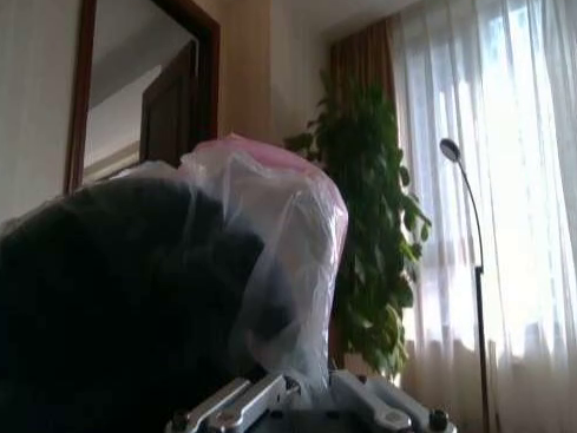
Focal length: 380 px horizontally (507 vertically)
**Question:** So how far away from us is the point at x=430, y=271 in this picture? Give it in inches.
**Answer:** It's roughly 104.9 inches from the lens.

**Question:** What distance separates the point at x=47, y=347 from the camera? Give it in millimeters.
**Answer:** About 177 millimeters.

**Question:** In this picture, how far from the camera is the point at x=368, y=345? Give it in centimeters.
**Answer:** The depth is 201.5 centimeters.

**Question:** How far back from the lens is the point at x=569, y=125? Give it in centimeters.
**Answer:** It's roughly 235.4 centimeters from the lens.

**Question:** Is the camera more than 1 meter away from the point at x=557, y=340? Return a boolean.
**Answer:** true

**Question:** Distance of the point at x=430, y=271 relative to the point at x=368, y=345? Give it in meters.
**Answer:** Around 0.882 meters, point to point.

